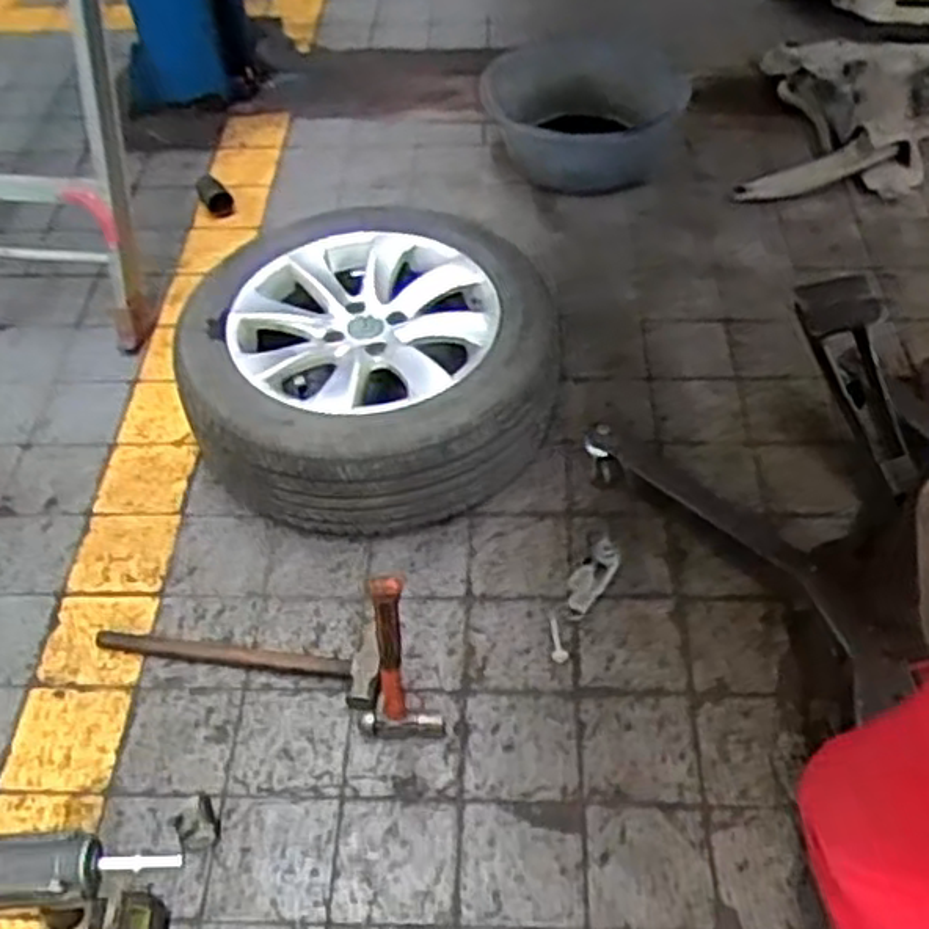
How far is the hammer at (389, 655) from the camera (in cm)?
120.2
